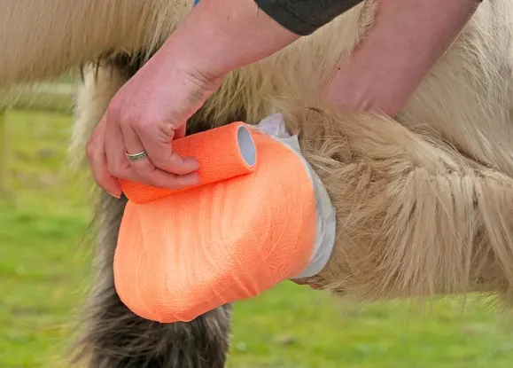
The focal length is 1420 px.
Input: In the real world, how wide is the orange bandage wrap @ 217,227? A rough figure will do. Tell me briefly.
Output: It measures about 0.13 m.
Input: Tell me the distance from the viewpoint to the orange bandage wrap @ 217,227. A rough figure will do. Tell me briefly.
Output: Looks like 1.08 m.
